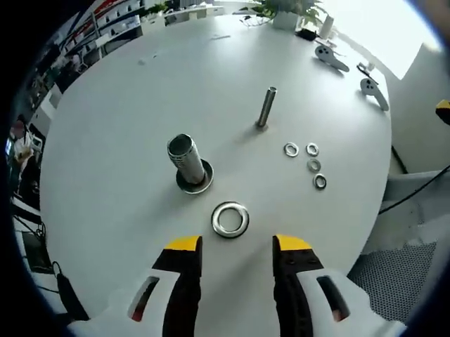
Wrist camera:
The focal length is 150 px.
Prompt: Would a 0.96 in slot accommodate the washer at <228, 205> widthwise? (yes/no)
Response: no

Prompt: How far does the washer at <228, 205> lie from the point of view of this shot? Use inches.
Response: about 5.5 in

